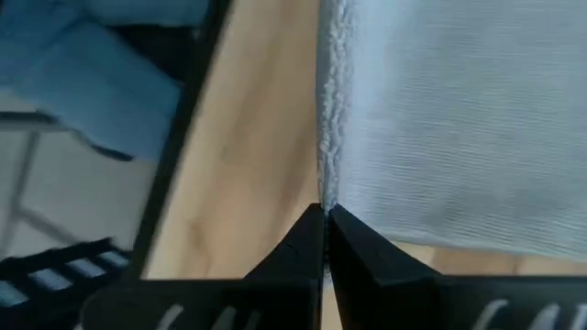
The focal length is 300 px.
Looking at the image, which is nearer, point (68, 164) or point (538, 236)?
point (538, 236)

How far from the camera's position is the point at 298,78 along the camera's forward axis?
198mm

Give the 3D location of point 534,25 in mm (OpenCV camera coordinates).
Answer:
(122, -73, 151)

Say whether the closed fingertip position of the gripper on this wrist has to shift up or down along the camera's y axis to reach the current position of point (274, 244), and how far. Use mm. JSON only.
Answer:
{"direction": "down", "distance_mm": 34}

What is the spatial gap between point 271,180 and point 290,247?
5.25 inches

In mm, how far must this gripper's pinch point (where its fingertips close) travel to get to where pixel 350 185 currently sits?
52

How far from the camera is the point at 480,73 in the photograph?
0.16m

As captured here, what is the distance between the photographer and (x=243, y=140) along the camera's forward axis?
0.21 metres

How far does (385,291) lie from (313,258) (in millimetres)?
18

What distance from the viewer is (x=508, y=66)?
0.503 ft

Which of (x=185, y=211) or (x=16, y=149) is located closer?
(x=185, y=211)

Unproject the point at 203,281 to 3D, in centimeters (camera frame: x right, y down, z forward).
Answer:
(-1.1, 1.4, 3.5)

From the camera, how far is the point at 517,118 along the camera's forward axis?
0.15 meters

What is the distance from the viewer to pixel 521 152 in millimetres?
151

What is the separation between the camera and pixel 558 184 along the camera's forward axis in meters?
0.15

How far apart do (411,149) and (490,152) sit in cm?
4.0

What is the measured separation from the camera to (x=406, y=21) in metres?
0.16

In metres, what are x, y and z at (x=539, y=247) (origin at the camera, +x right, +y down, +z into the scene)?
(0.120, 0.041, 0.146)

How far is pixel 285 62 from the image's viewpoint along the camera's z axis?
0.20m

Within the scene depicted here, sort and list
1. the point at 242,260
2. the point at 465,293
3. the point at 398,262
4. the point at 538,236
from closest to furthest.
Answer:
1. the point at 465,293
2. the point at 398,262
3. the point at 538,236
4. the point at 242,260

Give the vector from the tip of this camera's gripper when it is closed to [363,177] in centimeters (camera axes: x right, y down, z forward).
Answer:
(2.5, -1.3, 4.9)

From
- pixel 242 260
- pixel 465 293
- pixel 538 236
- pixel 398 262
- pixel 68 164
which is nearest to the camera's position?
pixel 465 293

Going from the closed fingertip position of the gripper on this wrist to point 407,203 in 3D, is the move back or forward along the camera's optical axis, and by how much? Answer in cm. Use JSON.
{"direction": "forward", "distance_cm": 4.9}

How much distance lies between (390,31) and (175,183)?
17.8 centimetres

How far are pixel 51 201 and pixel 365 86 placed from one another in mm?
1357

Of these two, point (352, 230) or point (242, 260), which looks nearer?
point (352, 230)

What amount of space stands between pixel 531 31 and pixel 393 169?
0.326 ft
